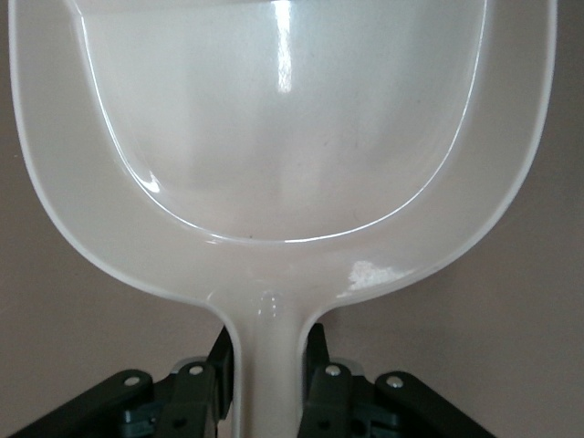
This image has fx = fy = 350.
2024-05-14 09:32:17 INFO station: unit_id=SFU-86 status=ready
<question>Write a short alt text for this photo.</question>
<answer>A glossy white scoop-shaped object with its narrow handle between two black gripper fingers, against a plain brownish-grey surface.</answer>
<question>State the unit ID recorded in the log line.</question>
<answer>The unit ID is SFU-86.</answer>
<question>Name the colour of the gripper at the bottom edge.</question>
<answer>Black</answer>
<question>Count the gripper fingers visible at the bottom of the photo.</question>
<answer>There are two gripper fingers.</answer>
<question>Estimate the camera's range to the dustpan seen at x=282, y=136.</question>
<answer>189 mm</answer>
